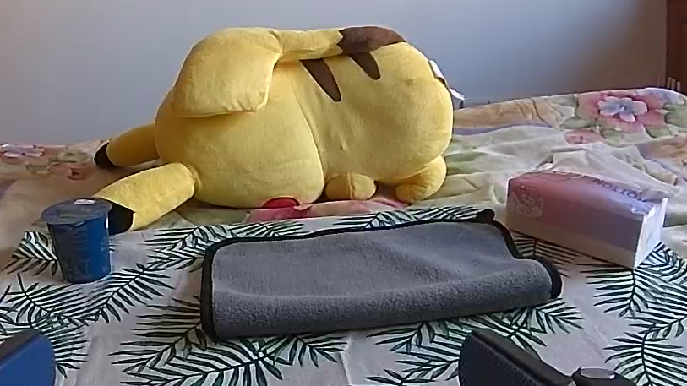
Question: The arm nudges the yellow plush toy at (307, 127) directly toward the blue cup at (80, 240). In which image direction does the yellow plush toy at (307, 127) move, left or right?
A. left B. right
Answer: A

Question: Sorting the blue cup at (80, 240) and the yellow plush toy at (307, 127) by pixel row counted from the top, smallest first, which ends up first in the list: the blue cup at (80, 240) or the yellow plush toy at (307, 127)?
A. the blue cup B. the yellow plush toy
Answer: B

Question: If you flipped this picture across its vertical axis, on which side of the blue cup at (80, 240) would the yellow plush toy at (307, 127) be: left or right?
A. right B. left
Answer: B

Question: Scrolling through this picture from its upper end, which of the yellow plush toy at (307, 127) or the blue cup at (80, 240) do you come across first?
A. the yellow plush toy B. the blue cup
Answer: A

